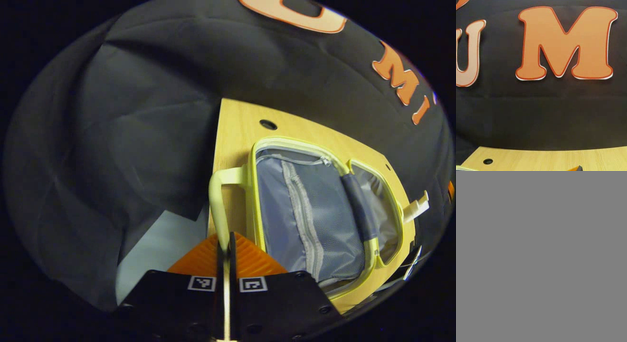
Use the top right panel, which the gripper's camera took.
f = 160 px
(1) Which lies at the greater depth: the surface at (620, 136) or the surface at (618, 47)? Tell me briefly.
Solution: The surface at (620, 136), I'd say.
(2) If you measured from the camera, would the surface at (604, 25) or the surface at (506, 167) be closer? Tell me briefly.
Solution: The closer one is the surface at (604, 25).
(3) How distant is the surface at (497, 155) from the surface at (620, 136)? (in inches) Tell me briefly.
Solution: Best guess: 23.7 in.
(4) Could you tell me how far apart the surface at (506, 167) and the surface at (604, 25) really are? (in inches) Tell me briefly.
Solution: About 29.1 in, straight-line.
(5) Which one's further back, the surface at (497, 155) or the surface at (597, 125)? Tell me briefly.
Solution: The surface at (497, 155) is the farther one.
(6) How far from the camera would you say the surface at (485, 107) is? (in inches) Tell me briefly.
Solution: 25.5 in, roughly.
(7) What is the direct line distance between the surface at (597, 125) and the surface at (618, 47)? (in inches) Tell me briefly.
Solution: 14.4 in or so.
